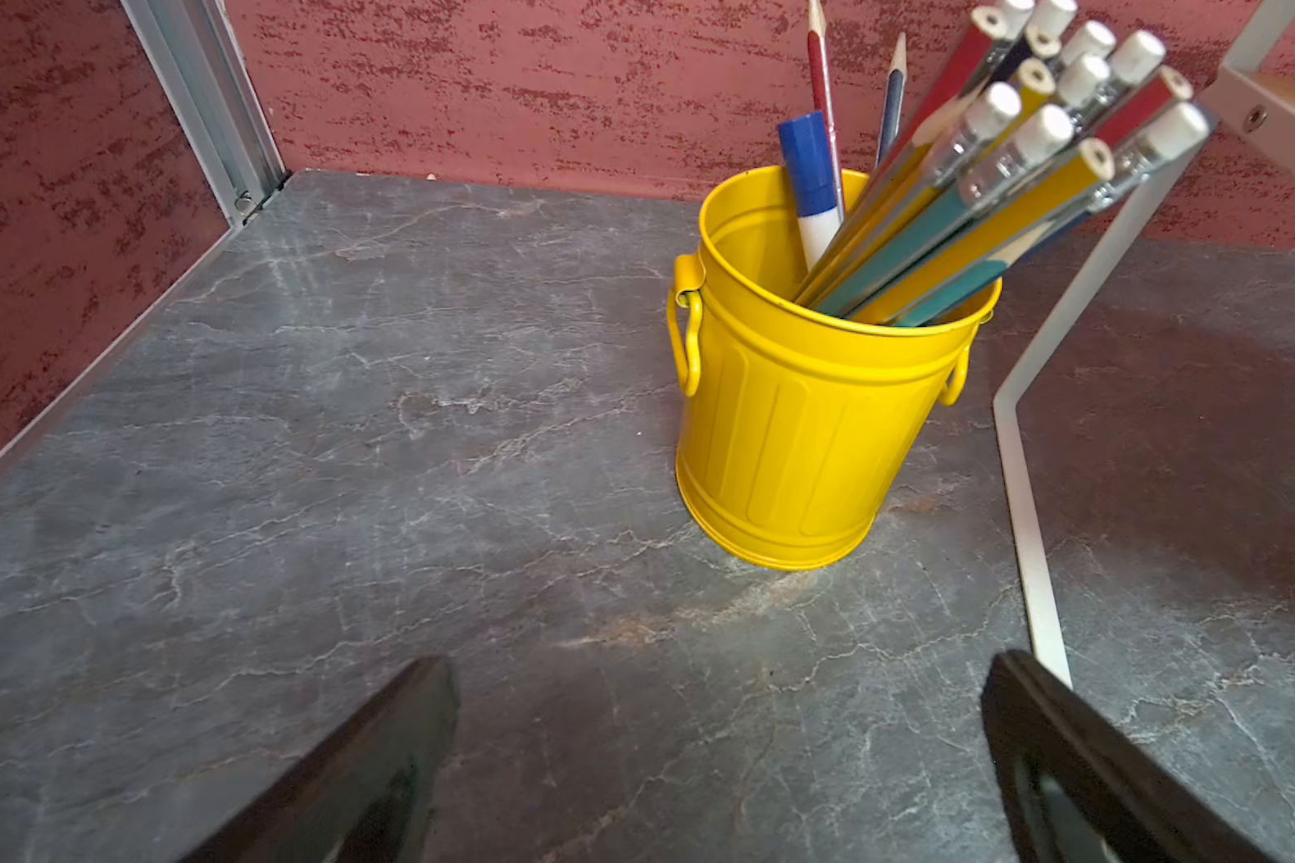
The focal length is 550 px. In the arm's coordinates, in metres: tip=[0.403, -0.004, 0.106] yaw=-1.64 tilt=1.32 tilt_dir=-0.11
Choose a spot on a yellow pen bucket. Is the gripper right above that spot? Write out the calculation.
Yellow pen bucket: at (810, 393)
Spot straight below the gripper: (676, 826)
Offset right in the image ≈ 0.028 m
Offset up in the image ≈ 0.078 m
Image right, in the arm's axes = (cos(yaw), sin(yaw)) = (cos(-1.64), sin(-1.64)) = (-0.069, -0.998)
Image up, in the arm's axes = (-sin(yaw), cos(yaw)) = (0.998, -0.069)
Move = offset right × image right + offset up × image up = 0.028 × (-0.069, -0.998) + 0.078 × (0.998, -0.069) = (0.076, -0.033) m
New position = tip + move = (0.403, -0.004) + (0.076, -0.033) = (0.479, -0.037) m
Distance to move = √(0.076² + (-0.033)²) = 0.083 m
Lined up (within 0.02 m)? 0.083 ≥ 0.02, so no
